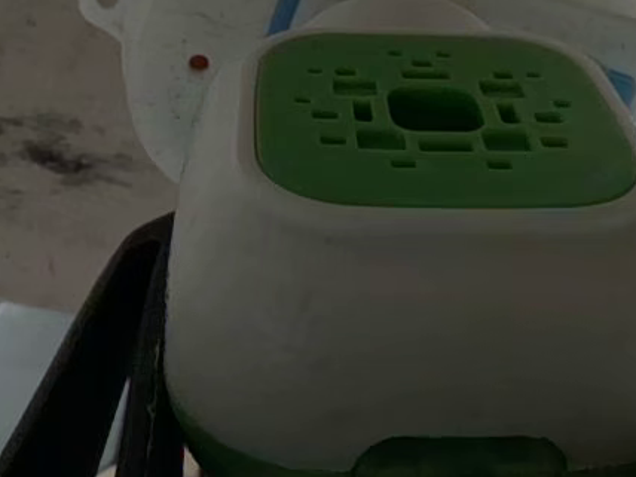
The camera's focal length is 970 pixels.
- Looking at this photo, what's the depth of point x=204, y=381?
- 90mm
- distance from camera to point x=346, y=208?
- 87mm
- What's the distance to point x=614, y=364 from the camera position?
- 87mm
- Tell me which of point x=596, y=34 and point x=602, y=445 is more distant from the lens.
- point x=596, y=34
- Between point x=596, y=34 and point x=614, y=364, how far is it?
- 99mm
